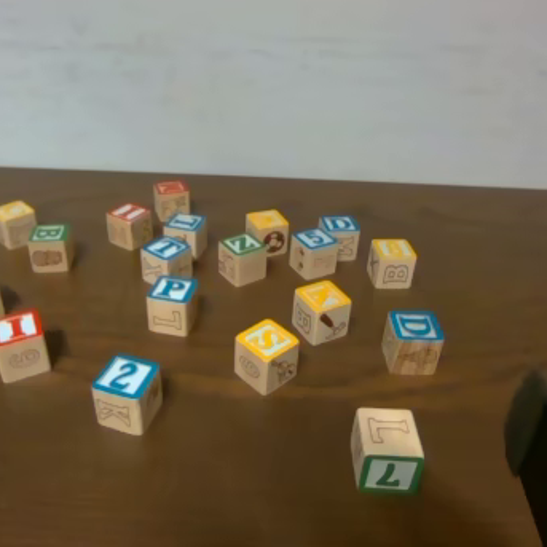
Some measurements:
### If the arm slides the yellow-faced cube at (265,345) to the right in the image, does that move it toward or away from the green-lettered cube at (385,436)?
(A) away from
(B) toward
B

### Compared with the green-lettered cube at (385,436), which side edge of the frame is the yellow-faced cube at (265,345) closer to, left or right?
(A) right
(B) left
B

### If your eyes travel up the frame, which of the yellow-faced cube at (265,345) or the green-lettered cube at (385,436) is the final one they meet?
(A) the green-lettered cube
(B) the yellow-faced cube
B

